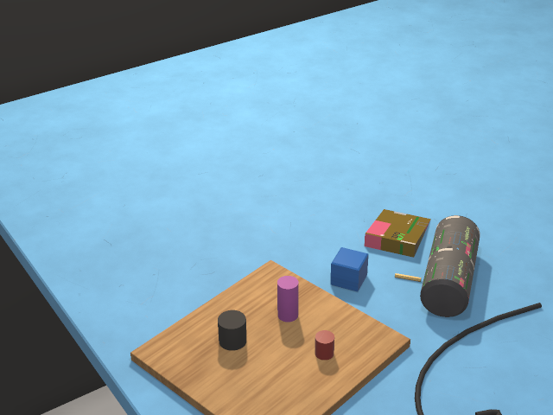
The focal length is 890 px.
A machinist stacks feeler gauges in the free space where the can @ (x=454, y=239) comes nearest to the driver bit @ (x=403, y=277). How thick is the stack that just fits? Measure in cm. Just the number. 1.2
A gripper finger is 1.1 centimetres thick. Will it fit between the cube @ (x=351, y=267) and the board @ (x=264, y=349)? yes
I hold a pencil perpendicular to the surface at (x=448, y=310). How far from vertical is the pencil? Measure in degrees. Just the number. 90
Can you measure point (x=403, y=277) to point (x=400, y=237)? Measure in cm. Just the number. 6.2
